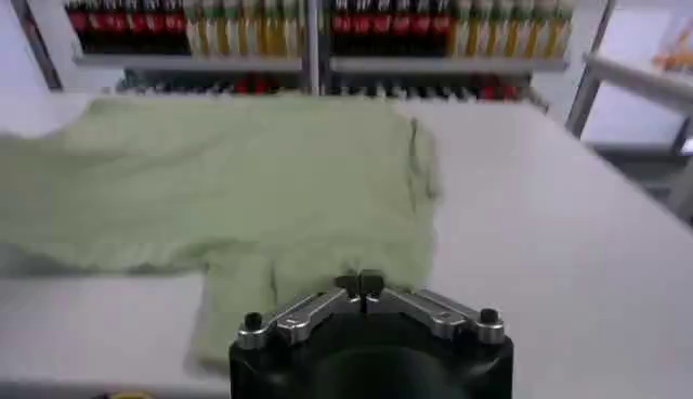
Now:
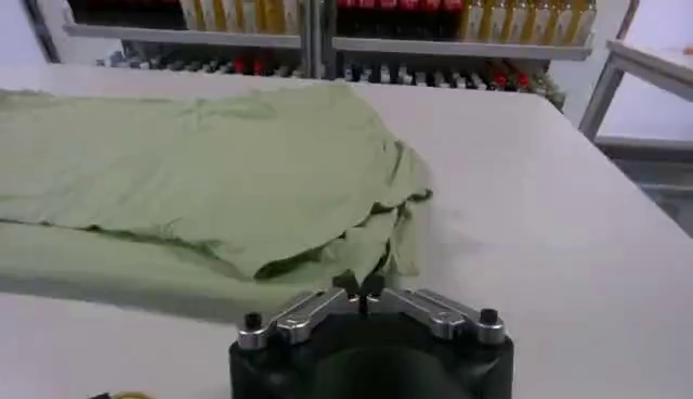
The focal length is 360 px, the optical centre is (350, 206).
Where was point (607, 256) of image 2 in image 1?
[600, 233]
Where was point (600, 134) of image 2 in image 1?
[583, 139]
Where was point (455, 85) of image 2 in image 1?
[446, 97]
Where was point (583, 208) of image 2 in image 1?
[576, 198]
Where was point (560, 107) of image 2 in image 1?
[545, 115]
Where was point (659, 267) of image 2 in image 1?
[642, 239]
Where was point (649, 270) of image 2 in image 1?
[633, 242]
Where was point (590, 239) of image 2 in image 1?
[585, 221]
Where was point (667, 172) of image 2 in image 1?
[647, 172]
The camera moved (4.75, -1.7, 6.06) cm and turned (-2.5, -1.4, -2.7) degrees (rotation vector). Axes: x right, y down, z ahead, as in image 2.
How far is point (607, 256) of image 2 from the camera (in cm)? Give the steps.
In image 1: (600, 233)
Lens distortion: small
Without the rotation = (600, 233) rotated by (2.5, 1.4, 2.7) degrees = (611, 230)
Shift in y = 230 - 256 = -26 px
Pixels from centre = 230 - 206 = 24 px
Depth = (focal length * move down - pixels from centre * move ahead) / shift = (360 * (-1.7) - 24 * 6.06) / (-26) = (-612 - 145.44) / (-26) = -757.44 / (-26) = 29.1 cm
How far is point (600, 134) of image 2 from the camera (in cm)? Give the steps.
In image 1: (583, 139)
Lens distortion: small
Without the rotation = (583, 139) rotated by (2.5, 1.4, 2.7) degrees = (601, 133)
Shift in x = 601 - 600 = 1 px, too small to triangulate
Estimated depth: about 201.4 cm
